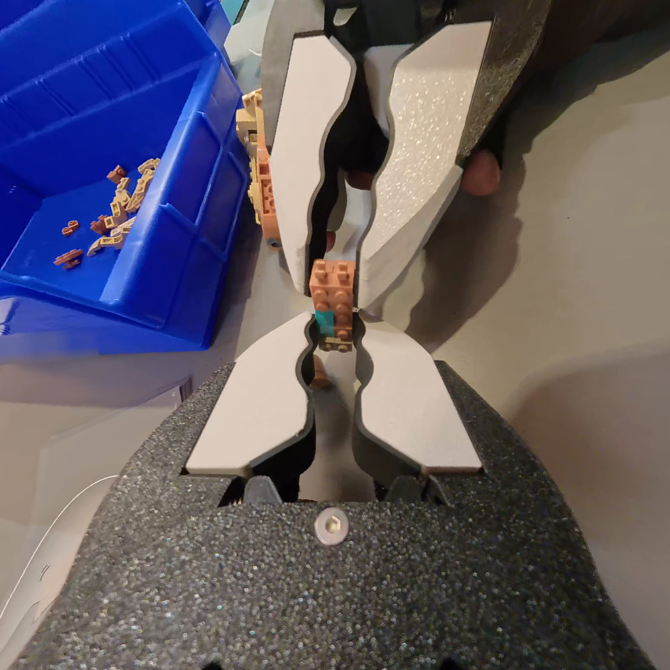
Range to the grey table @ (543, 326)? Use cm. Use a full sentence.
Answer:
Along the camera's viewing axis, the grey table @ (543, 326) is 14 cm out.
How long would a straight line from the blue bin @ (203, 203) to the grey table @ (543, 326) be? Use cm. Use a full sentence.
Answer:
As the crow flies, the blue bin @ (203, 203) to the grey table @ (543, 326) is 20 cm.
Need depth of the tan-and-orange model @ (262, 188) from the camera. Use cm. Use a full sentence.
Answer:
The camera is separated from the tan-and-orange model @ (262, 188) by 17 cm.
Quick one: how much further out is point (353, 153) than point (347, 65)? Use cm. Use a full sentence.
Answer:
Measured from the camera, point (353, 153) sits behind point (347, 65) by 3 cm.
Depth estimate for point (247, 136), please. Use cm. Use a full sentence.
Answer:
In this image, the depth of point (247, 136) is roughly 20 cm.
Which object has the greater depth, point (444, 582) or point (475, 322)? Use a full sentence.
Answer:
Between point (444, 582) and point (475, 322), the object deeper in the scene is point (475, 322).
